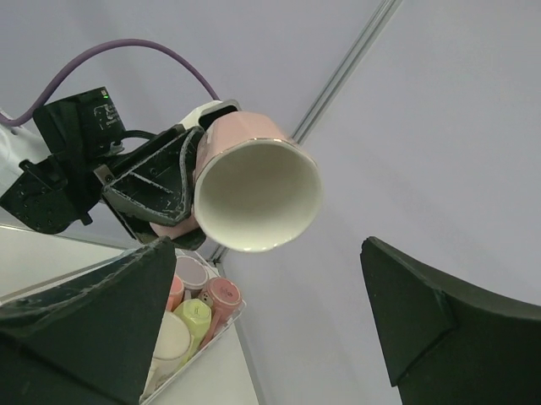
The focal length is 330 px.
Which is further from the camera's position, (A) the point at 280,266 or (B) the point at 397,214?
(A) the point at 280,266

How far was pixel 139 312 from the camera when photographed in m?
0.109

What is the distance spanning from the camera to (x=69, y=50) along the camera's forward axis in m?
0.627

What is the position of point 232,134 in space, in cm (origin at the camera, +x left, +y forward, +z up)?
(2.4, 20.5, 4.4)

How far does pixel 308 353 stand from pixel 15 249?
0.659 metres

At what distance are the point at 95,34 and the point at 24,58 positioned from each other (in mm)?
135

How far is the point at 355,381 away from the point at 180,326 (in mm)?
333

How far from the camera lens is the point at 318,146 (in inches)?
34.50

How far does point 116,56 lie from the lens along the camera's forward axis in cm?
66.0

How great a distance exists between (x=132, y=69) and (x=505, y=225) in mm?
744

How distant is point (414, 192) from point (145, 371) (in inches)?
23.54

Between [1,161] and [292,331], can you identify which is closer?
[1,161]

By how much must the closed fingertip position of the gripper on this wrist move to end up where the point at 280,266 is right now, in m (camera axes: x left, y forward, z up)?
(-0.023, 0.709, -0.142)

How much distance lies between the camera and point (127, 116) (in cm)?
74.0

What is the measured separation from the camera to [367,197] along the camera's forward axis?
70.2 centimetres

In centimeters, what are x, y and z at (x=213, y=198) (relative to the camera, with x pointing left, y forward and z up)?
(4.0, 22.3, 0.4)

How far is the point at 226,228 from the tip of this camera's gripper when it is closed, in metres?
0.083

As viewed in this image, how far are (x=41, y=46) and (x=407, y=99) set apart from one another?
72.4 cm

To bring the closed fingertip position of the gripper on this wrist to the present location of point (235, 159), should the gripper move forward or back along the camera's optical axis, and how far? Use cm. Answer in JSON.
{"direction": "forward", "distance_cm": 8.3}

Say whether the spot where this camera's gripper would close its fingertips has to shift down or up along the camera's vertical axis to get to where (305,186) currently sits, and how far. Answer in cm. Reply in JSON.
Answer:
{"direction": "up", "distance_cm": 3.0}

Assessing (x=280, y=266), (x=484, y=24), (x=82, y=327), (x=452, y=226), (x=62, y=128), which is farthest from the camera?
(x=280, y=266)

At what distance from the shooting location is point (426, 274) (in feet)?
0.321

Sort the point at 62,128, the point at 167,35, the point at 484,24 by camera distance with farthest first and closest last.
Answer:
the point at 167,35 > the point at 484,24 > the point at 62,128

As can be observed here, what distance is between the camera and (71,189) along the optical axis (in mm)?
328

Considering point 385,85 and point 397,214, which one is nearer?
point 397,214

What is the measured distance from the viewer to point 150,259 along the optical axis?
11.9cm

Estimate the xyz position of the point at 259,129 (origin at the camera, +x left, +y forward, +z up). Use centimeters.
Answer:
(0.8, 21.1, 4.8)
